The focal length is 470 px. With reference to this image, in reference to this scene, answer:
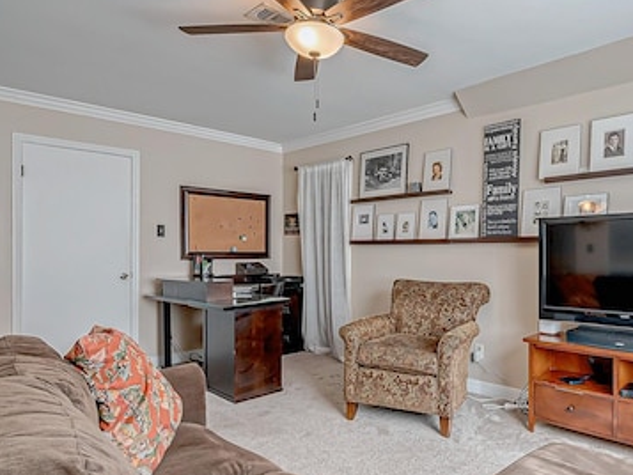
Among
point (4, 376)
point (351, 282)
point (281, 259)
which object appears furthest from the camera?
point (281, 259)

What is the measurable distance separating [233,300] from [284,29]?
217 cm

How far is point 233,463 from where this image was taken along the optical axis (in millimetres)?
1579

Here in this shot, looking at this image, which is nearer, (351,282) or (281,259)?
(351,282)

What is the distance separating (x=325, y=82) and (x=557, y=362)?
254cm

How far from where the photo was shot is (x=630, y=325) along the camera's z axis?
2.46 m

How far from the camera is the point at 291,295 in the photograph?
5.22 m

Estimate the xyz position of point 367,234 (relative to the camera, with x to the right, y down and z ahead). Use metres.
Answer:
(0.53, -0.02, 4.56)

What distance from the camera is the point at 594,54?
2742 mm

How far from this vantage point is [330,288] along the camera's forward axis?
483cm

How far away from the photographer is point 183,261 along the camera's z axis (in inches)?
192

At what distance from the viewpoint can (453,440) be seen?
8.77 feet

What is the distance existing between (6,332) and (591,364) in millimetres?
4280

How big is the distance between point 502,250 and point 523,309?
0.46 metres

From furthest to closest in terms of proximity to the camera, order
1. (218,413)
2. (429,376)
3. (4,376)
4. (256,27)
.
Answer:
(218,413) → (429,376) → (256,27) → (4,376)

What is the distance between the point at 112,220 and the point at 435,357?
311 cm

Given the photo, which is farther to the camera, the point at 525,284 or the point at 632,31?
the point at 525,284

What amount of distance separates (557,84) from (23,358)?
3214 mm

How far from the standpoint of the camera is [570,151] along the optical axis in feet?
9.96

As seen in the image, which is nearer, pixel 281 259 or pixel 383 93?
pixel 383 93

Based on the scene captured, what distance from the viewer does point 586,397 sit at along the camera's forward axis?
2479mm

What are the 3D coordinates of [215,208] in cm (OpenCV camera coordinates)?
(-99, -29, 506)

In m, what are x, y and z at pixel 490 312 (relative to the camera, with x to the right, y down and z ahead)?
(1.35, 0.58, 3.48)
